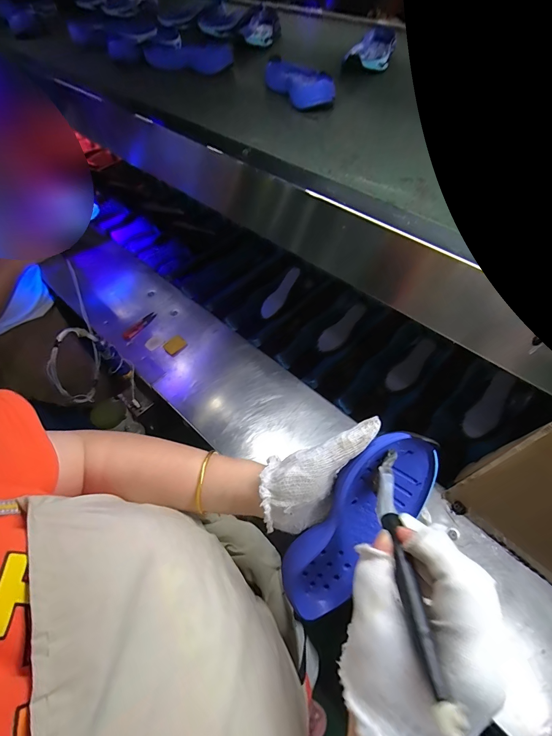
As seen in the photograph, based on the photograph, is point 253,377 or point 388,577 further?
point 253,377

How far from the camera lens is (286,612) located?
37.9 cm

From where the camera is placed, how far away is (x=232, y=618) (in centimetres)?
22.8

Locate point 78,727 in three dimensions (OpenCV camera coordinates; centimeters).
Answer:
(-8.0, 14.6, 12.8)

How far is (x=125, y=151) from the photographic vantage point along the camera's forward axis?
0.840m

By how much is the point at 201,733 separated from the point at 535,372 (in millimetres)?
691

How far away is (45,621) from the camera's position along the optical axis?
0.147 meters

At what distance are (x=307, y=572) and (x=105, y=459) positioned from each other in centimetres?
21.8

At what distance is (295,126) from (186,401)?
1.825 feet

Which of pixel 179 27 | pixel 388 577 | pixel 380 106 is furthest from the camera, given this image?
pixel 179 27

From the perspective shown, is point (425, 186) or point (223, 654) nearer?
point (223, 654)

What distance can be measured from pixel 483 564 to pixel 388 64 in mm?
956

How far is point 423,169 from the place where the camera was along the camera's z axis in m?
0.405

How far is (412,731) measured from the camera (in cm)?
16.4

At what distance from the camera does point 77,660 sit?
0.467 ft

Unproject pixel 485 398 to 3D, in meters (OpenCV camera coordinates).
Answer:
(0.470, 0.068, 0.709)

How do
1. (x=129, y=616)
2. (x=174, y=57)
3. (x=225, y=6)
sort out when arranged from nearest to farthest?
1. (x=129, y=616)
2. (x=174, y=57)
3. (x=225, y=6)

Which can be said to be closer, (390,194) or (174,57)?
(390,194)

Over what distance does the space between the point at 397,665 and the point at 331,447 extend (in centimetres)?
14.0

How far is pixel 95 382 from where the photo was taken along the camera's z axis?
80.5 centimetres

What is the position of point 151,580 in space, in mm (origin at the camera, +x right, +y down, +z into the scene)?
(-76, 130, 193)

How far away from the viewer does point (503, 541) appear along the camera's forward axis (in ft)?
1.701

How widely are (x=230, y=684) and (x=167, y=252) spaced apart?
1102mm
